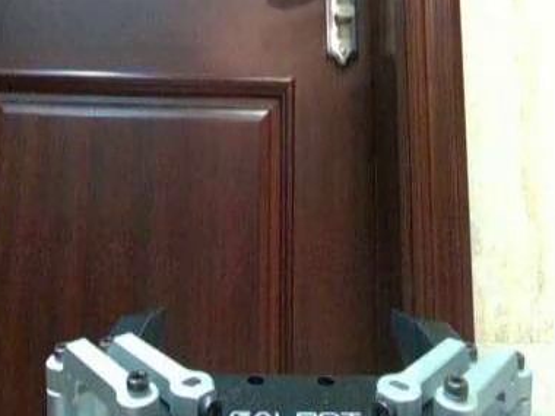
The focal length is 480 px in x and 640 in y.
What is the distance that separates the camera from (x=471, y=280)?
1.724ft

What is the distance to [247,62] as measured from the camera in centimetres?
63.6

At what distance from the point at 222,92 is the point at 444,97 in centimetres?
27.6

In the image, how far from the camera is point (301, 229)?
0.63 m

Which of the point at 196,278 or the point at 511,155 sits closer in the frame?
the point at 511,155

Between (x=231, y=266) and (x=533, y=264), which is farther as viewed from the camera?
(x=231, y=266)

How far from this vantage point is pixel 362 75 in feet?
2.12

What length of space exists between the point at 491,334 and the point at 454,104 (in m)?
0.19

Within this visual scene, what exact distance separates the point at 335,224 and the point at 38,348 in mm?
390

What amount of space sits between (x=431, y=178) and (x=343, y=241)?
0.14m

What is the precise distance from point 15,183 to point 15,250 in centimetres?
6.4

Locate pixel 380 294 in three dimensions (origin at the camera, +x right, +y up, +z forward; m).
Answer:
(0.128, -0.079, 0.606)

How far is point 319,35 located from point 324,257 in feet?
0.74

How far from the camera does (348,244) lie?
0.63 m

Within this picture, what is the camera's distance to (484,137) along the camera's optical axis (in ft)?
1.83

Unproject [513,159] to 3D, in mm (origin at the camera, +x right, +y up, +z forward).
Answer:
(270, 43, 558)

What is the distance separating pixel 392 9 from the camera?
0.58m

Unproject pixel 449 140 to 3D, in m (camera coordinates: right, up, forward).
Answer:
(0.190, 0.057, 0.535)

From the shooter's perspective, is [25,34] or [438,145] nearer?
[438,145]

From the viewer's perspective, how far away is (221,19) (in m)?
0.64

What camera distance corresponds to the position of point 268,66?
638mm
